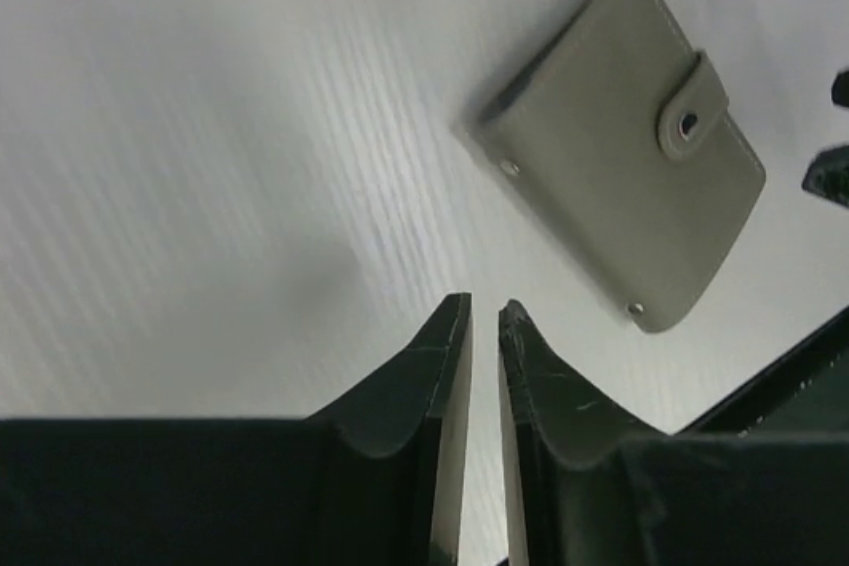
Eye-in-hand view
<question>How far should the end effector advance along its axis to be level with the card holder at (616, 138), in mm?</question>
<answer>About 72 mm, forward only.</answer>
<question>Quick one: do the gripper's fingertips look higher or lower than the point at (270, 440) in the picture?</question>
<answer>In the picture, the gripper's fingertips appear higher than the point at (270, 440).</answer>
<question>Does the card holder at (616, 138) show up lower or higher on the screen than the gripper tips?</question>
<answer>The card holder at (616, 138) is higher in the shot.</answer>
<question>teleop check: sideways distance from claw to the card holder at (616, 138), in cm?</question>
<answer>Just about 4.3 cm right.</answer>
